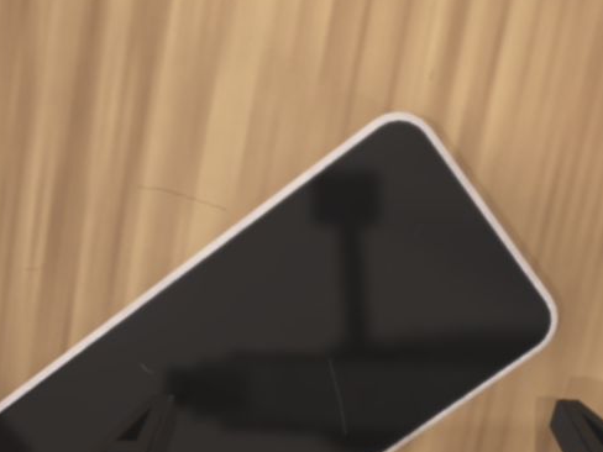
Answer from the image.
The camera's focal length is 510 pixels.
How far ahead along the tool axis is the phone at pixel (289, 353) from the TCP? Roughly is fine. 0.01 m
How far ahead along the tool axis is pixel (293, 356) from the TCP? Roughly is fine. 0.01 m
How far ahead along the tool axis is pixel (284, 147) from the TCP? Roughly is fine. 0.04 m
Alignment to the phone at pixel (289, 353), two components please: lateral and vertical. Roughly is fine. 0.02 m to the left, 0.01 m up
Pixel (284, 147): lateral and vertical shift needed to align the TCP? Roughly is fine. 0.02 m to the left, 0.05 m up
